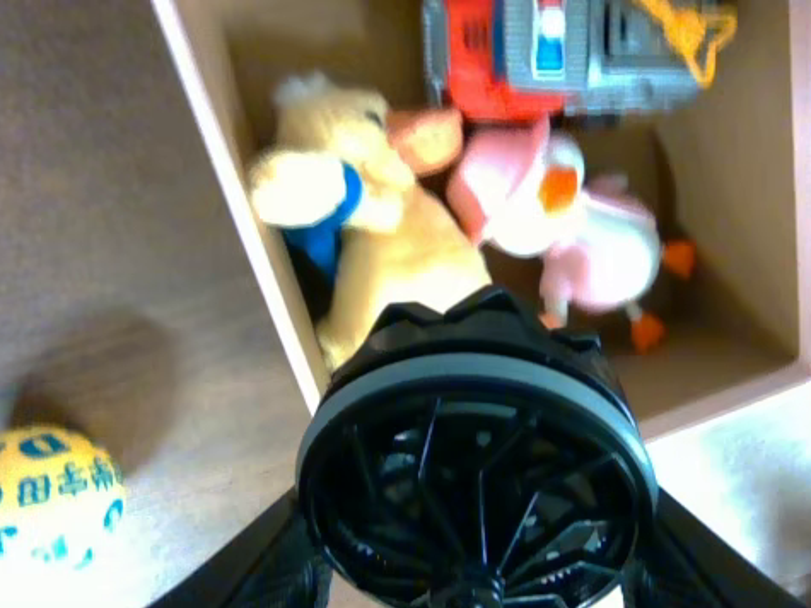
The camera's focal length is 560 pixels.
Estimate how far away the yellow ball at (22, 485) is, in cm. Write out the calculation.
True size: about 5.6 cm
Opposite edges: (16, 430), (33, 580)
Size in pixels = sqrt((33 - 16)^2 + (580 - 430)^2) = 151 px
Depth = focal length * true size / size in pixels = 560 * 5.6 / 151 = 20.8 cm
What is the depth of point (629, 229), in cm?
23.7
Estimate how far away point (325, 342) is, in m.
0.21
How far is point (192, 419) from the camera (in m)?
0.26
